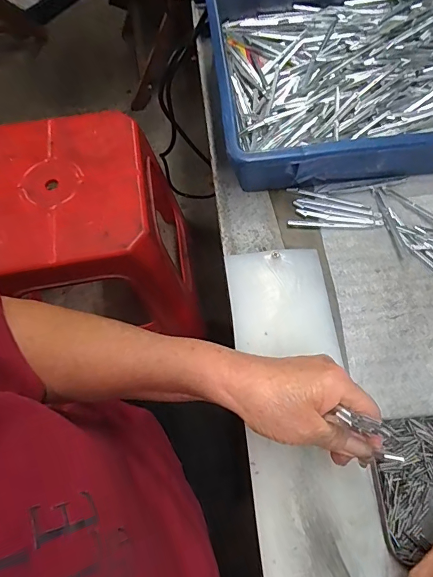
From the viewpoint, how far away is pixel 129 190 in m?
0.635

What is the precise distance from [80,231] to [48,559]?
474 millimetres

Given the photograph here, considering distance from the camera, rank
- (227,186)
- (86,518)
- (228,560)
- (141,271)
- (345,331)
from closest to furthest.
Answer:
1. (86,518)
2. (345,331)
3. (227,186)
4. (228,560)
5. (141,271)

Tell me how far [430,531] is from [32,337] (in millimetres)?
334

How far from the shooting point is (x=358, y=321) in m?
0.384

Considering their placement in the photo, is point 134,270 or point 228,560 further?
point 134,270

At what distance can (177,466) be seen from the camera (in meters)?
0.404

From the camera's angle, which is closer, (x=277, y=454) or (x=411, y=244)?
(x=277, y=454)

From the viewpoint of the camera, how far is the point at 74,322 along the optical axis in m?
0.317

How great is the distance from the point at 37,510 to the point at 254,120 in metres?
0.383

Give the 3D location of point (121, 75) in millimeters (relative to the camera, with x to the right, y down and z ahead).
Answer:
(-298, -687, 1311)

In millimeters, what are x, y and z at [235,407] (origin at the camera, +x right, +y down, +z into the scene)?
(14, 76, 276)

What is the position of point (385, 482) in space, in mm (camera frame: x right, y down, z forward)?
(135, 152, 328)

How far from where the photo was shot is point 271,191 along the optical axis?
0.437m

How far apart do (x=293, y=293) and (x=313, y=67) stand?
28.0cm

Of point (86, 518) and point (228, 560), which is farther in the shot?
point (228, 560)

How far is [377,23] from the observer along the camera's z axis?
0.467 meters

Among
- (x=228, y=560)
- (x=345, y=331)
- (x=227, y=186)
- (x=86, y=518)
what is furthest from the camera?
(x=228, y=560)

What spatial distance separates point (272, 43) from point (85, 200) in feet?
1.152

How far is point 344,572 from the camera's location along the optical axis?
0.315 m

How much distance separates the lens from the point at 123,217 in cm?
62.0

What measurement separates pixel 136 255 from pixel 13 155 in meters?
0.257

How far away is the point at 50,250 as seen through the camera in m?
0.610
